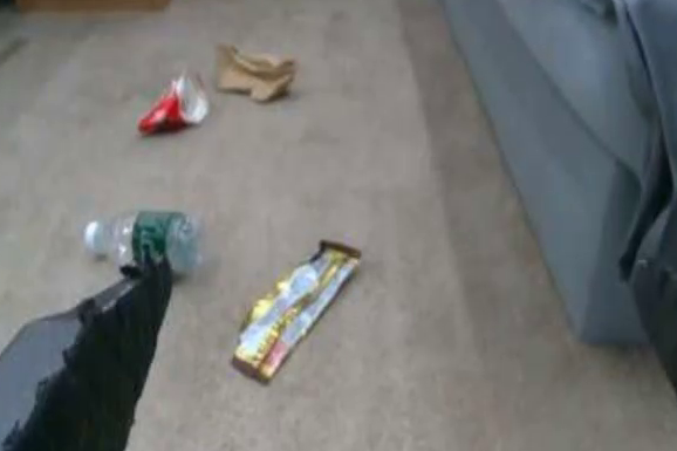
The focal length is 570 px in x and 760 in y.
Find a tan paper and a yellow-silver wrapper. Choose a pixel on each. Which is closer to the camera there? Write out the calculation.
Tan paper: pixel (258, 75), depth: about 116.2 cm
Yellow-silver wrapper: pixel (288, 312), depth: about 68.3 cm
Compare the depths: 68.3 < 116.2
Closer to the camera: yellow-silver wrapper
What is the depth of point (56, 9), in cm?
159.2
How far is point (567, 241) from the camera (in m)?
0.69
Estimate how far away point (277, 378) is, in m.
0.62
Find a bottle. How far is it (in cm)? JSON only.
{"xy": [144, 236], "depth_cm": 70.7}
